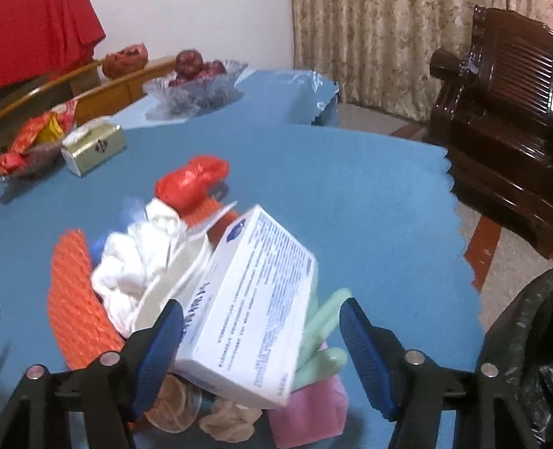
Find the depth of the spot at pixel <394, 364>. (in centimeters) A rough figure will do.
It's about 7 centimeters away.

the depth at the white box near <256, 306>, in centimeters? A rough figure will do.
Looks like 12 centimeters.

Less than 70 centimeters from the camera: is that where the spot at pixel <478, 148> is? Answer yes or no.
no

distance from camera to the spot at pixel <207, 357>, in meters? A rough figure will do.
About 0.09 meters.

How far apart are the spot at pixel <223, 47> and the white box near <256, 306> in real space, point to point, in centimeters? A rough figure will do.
I'd say 212 centimeters.

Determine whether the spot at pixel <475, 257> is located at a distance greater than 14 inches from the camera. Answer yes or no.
yes

